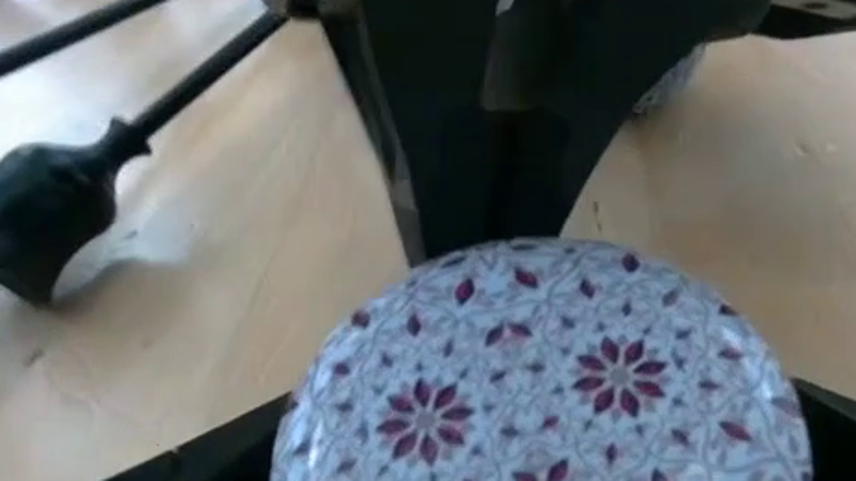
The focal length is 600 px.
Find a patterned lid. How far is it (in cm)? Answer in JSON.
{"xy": [540, 468], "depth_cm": 7.2}
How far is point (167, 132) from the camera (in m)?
0.187
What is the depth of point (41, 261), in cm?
13.0
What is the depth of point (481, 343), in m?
0.083
